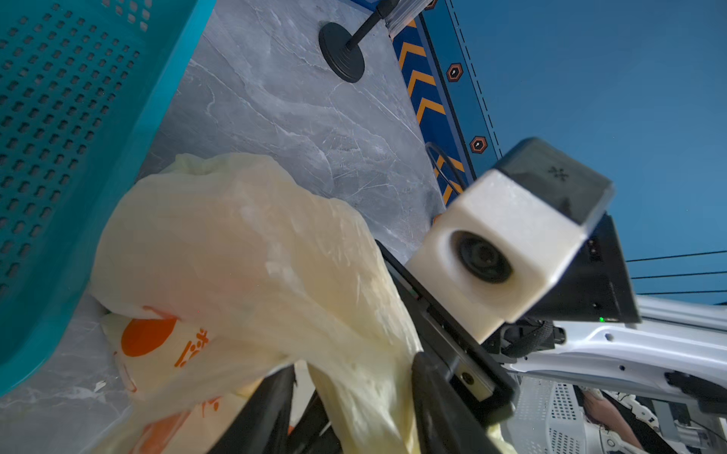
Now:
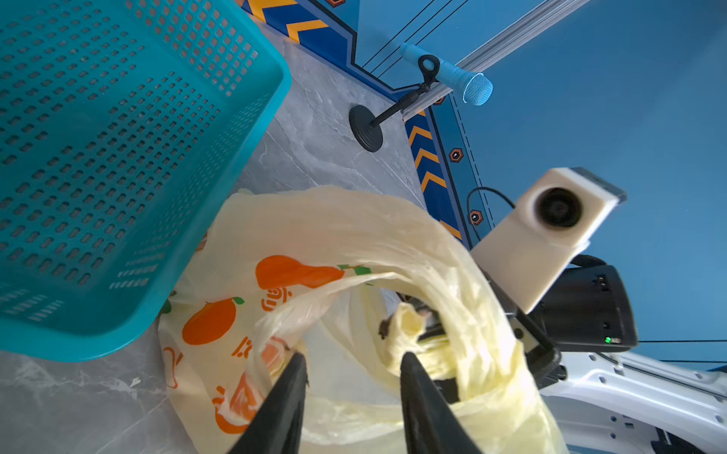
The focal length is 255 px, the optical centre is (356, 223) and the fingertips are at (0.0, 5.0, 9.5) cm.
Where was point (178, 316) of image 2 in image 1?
[116, 322]
